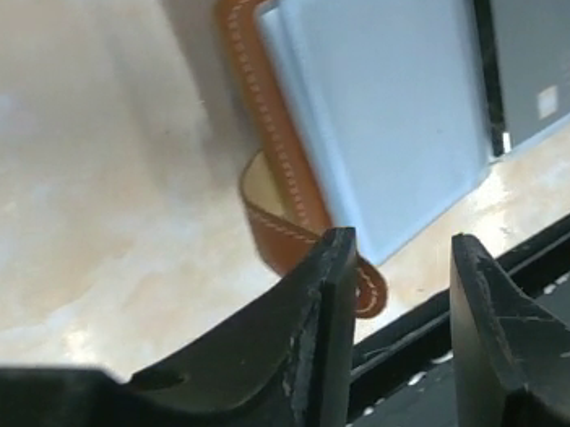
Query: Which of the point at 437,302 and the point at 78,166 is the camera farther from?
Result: The point at 437,302
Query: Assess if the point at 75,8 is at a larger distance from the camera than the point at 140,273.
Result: No
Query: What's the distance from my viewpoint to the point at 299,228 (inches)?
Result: 8.0 in
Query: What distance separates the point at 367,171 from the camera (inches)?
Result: 8.3 in
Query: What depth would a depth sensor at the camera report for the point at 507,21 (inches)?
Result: 8.3 in
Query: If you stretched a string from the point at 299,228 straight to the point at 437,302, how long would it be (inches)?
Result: 3.9 in
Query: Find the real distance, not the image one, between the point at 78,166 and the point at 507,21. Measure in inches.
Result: 5.2 in
